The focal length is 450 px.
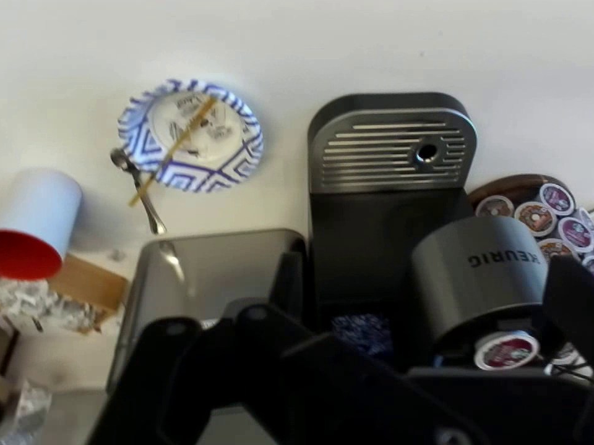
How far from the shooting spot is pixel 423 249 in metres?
0.38

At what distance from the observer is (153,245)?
2.196ft

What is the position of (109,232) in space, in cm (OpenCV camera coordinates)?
(-25.9, 1.3, 65.8)

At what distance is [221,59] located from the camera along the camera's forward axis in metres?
0.48

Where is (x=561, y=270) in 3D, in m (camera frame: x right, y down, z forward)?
(0.086, 0.016, 0.141)

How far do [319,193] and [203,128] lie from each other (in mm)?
156

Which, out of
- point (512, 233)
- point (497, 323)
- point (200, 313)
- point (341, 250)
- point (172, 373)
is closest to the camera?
point (172, 373)

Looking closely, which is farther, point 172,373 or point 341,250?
point 341,250

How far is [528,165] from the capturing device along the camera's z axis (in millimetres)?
597

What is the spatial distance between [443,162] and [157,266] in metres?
0.40

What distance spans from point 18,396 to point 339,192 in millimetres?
604

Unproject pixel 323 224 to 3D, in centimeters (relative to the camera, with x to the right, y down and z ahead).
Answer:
(3.1, 0.3, 53.0)

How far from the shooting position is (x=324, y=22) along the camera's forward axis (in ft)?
1.49

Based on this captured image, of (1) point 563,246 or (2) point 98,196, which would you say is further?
(2) point 98,196

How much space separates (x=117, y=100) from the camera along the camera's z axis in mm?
509

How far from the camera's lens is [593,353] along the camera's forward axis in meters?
0.12

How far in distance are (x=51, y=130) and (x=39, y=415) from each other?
0.43 metres

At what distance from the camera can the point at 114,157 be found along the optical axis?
1.809ft

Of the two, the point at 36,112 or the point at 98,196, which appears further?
the point at 98,196

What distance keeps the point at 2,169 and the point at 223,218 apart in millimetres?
262

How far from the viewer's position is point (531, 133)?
21.94 inches

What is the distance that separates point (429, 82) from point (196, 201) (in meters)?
0.33

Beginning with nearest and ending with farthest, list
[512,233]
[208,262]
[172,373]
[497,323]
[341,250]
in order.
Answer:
[172,373]
[497,323]
[512,233]
[341,250]
[208,262]
